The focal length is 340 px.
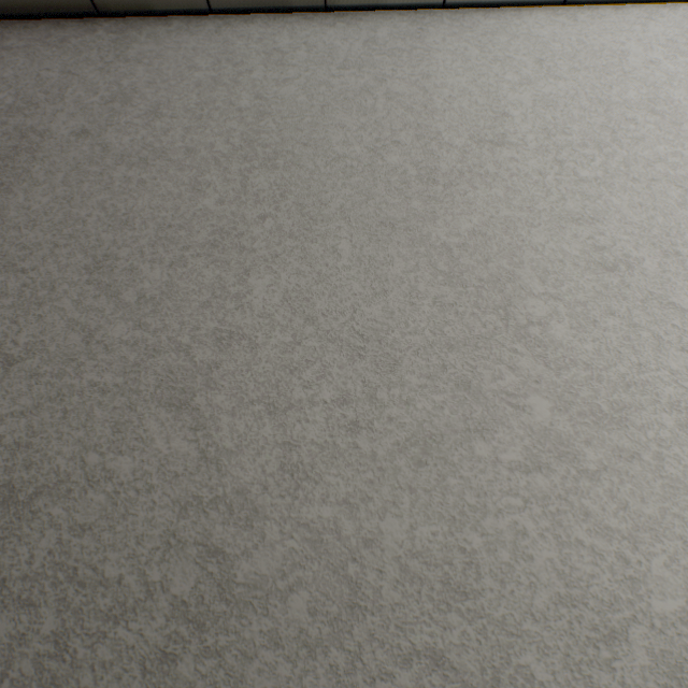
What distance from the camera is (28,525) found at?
0.79 m

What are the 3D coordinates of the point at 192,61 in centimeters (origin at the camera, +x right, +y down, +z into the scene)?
(-61, -115, 140)

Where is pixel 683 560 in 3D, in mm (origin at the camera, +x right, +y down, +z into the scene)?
(718, 458, 728)

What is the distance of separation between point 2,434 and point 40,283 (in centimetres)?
45

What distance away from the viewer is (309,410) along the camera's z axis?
0.87 metres

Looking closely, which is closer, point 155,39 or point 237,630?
point 237,630

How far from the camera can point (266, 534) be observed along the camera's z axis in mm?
771

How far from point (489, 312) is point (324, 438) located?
563 millimetres

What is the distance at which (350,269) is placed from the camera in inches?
40.0

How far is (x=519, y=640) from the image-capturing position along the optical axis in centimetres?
69

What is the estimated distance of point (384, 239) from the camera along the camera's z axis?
105 cm

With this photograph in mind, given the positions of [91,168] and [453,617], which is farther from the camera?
[91,168]

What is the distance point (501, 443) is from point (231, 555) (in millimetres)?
669

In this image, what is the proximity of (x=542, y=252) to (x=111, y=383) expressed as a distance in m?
1.26

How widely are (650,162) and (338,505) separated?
4.74 ft

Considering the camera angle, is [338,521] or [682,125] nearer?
[338,521]

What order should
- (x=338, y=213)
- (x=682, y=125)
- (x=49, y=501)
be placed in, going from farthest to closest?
(x=682, y=125), (x=338, y=213), (x=49, y=501)

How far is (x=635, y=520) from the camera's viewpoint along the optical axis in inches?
29.8

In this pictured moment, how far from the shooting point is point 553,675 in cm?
67

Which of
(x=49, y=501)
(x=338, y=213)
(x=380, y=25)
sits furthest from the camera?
(x=380, y=25)

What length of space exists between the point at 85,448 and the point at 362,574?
73 centimetres

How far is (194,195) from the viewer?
1.14m

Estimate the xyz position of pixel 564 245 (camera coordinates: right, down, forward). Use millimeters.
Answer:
(657, -292, 1022)
